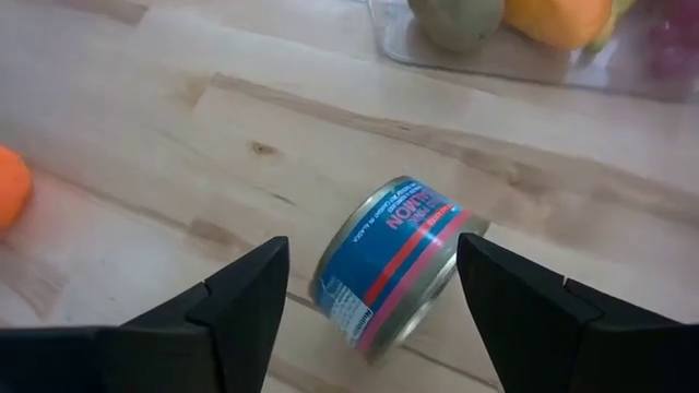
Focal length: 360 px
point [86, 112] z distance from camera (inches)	11.2
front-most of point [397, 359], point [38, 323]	point [397, 359]
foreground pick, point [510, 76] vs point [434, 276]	point [434, 276]
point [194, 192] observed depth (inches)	9.8
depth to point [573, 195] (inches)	8.4
